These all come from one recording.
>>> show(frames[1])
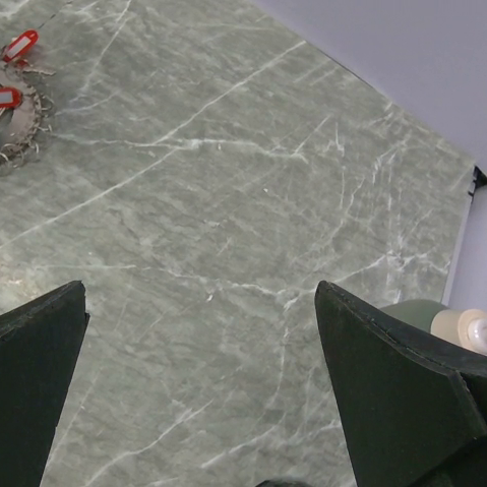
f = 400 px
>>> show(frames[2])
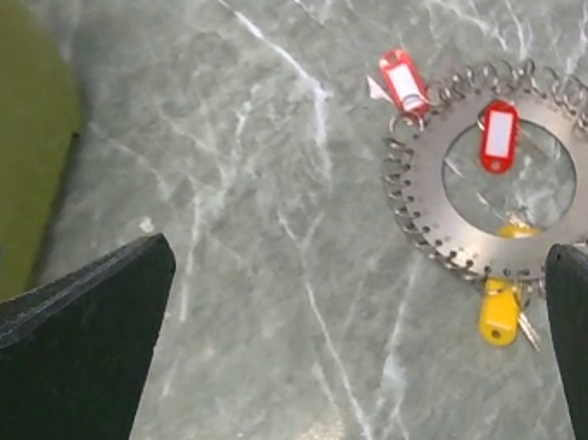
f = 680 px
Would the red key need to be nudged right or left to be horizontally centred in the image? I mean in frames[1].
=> right
